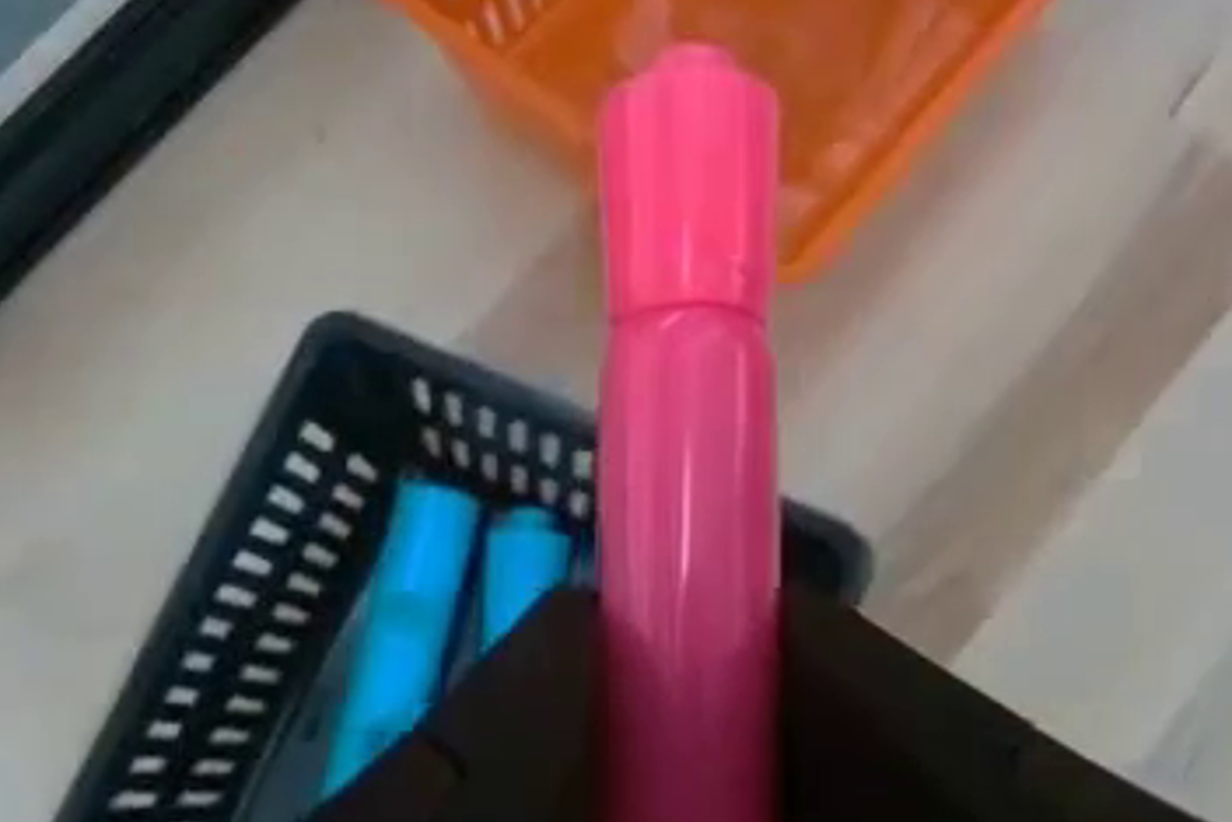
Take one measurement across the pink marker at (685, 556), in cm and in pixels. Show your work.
Actual size ≈ 1.5 cm
Opposite edges: (600, 556), (775, 556)
Size in the image = 775 − 600 = 175 px
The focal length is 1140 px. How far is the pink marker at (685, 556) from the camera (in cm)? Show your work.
Distance = focal length × actual size / size in the image = 1140 × 1.5 / 175 = 9.8 cm
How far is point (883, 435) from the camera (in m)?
0.260
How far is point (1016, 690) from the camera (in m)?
0.246
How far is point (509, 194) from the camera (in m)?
0.278
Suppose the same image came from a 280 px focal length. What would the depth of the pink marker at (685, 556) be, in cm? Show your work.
Distance = focal length × actual size / size in the image = 280 × 1.5 / 175 = 2.4 cm
